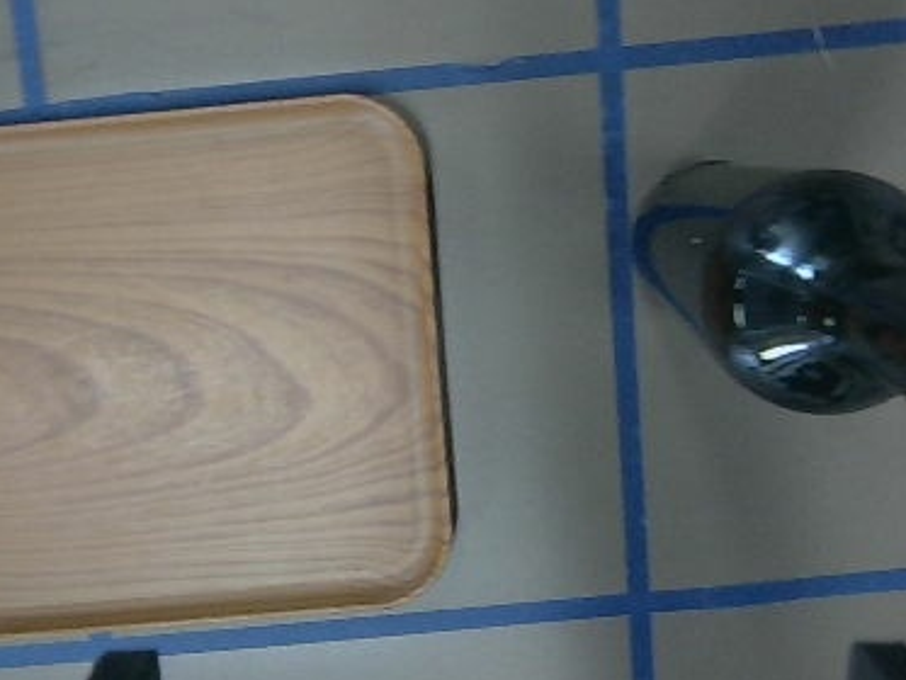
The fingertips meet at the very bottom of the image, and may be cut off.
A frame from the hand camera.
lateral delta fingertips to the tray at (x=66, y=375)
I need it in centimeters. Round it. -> 16 cm left.
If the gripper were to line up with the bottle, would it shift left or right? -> Right.
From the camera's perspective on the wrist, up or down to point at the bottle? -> Up.
